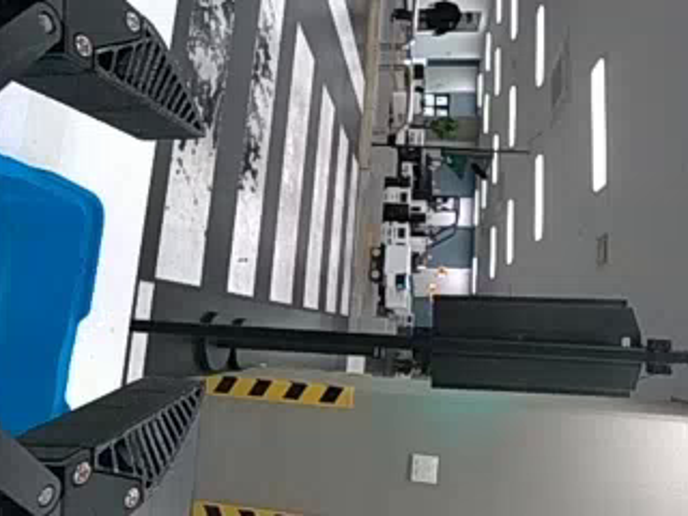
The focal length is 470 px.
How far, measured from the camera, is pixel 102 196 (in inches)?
23.23

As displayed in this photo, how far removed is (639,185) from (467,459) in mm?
2583

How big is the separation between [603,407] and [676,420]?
0.306 metres

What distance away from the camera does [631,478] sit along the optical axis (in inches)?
80.80

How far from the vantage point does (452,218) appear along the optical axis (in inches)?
348.39

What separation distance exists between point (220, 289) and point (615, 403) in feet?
7.175

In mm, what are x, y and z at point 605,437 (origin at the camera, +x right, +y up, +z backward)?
(1219, -840, -2101)

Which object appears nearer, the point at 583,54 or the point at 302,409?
the point at 302,409

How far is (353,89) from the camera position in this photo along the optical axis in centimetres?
610.1

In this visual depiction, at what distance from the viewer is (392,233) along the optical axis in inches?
335.45

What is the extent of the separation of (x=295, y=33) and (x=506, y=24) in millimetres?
5654

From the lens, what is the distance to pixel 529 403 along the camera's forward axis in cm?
224.0

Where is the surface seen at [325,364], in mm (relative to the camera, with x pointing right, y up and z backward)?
(-199, -1203, -5303)

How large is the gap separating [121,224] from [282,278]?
3.100m

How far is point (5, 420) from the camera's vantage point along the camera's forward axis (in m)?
0.444

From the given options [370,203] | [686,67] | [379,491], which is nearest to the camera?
[379,491]

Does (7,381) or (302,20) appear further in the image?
(302,20)

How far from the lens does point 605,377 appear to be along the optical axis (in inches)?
61.66

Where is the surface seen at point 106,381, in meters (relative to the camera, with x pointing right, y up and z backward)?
(-0.303, -0.158, -0.613)

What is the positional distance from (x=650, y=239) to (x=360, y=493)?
2.675 meters

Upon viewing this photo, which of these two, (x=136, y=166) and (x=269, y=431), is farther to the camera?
(x=269, y=431)

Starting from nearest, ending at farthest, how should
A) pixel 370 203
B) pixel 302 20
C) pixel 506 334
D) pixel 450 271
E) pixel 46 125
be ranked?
1. pixel 46 125
2. pixel 506 334
3. pixel 302 20
4. pixel 370 203
5. pixel 450 271

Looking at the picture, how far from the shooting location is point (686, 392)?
2648 mm
